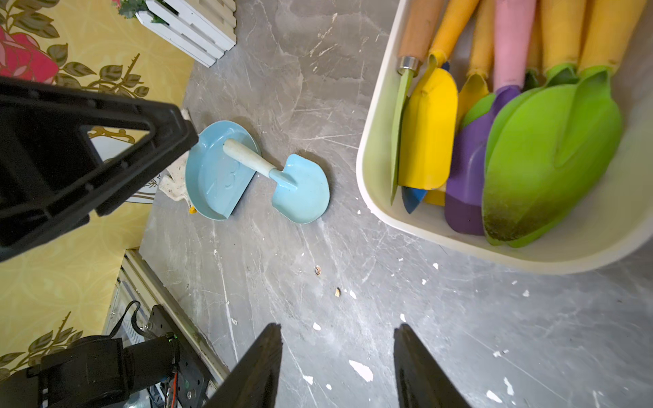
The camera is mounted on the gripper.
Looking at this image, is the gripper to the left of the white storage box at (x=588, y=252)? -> Yes
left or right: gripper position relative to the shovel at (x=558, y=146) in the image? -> left
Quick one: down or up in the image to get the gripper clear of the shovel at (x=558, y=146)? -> down
